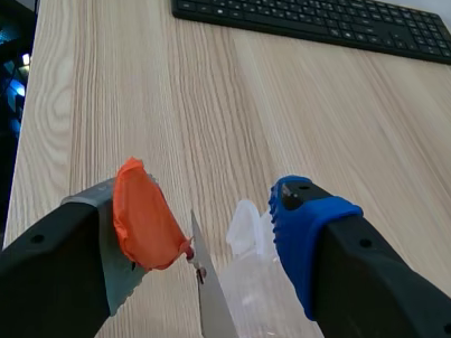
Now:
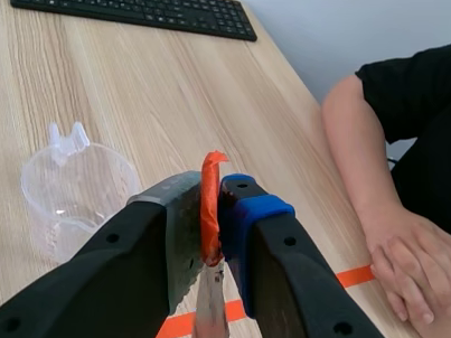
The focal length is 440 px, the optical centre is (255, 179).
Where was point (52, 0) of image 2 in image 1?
[220, 9]
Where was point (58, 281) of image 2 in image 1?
on the gripper
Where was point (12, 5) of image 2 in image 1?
[174, 14]
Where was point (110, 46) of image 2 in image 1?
[289, 69]
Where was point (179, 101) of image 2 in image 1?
[384, 149]
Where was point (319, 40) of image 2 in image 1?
out of view
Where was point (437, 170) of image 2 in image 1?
out of view
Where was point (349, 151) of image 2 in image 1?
out of view
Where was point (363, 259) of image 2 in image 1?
out of view
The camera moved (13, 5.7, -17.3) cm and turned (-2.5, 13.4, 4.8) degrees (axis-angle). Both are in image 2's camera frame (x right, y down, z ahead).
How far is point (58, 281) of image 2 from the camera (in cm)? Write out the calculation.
Same point in image 1: it moves with the camera, so can't triangulate
Depth ≈ 7.3 cm
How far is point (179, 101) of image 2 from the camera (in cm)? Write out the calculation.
Same point in image 1: (384, 149)
Lens distortion: small
Corrected for the turn = (384, 149) rotated by (2.5, -13.4, -4.8) degrees = (274, 125)
Disparity in x = 274 - 179 = 95 px
Pixels from centre = 274 - 255 = 19 px
Depth = (focal length × move right - pixels from centre × move ahead) / disparity = (440 × 13 - 19 × (-17.3)) / 95 = (5720 - (-328.7)) / 95 = 6048.7 / 95 = 63.7 cm
